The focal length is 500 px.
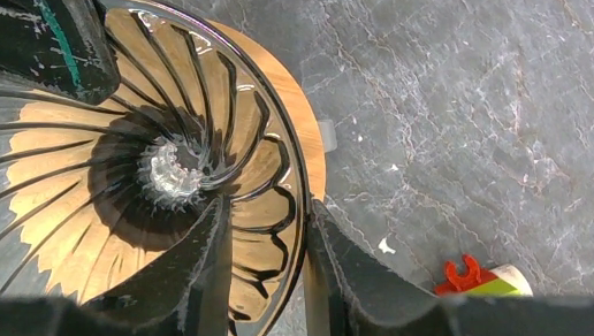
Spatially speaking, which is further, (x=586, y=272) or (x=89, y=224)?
(x=586, y=272)

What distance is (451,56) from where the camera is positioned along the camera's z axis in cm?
28.7

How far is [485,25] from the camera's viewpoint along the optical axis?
0.287m

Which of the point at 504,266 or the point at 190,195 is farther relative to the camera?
the point at 504,266

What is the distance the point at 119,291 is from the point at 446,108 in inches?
9.64

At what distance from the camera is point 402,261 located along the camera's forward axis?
0.295m

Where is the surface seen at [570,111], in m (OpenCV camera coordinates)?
(0.160, -0.034, 0.297)

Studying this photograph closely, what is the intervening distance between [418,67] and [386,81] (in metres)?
0.020

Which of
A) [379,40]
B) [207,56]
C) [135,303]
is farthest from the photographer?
[379,40]

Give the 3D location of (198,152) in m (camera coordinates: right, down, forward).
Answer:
(-0.037, -0.006, 0.184)

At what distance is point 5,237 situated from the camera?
161mm

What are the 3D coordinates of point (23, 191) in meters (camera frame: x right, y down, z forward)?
(-0.094, 0.008, 0.166)

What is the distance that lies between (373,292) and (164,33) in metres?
0.100

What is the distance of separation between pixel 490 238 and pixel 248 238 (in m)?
0.189

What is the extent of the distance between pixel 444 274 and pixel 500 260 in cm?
4.3

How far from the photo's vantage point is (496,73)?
0.290 metres

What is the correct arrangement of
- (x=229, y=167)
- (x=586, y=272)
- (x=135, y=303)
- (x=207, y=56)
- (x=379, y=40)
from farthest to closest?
(x=586, y=272) → (x=379, y=40) → (x=229, y=167) → (x=207, y=56) → (x=135, y=303)

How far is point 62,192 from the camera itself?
17.5 centimetres

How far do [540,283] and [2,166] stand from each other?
29.1 cm

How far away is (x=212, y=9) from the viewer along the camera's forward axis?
0.272m

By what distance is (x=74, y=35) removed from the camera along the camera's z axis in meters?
0.116

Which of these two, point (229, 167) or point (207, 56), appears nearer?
point (207, 56)

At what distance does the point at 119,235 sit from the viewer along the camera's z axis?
0.185 metres
